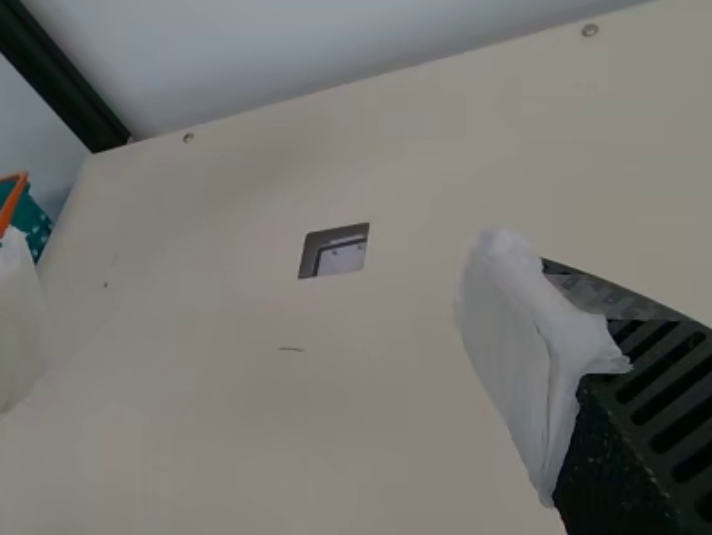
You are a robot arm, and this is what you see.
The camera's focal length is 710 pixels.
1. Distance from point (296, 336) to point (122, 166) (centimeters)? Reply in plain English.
A string stretched from point (122, 166) to point (296, 336) would measure 39.9 cm.
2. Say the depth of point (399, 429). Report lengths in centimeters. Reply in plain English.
The camera sees point (399, 429) at a depth of 49.4 cm.
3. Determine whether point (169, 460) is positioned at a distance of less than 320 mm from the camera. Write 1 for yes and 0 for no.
0
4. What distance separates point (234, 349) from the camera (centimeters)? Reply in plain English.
The distance between the lens and point (234, 349) is 59.8 cm.
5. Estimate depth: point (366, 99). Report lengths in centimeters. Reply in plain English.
The range from the camera to point (366, 99) is 72.3 cm.
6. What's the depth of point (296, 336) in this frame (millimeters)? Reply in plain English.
The distance between the lens and point (296, 336) is 579 mm.
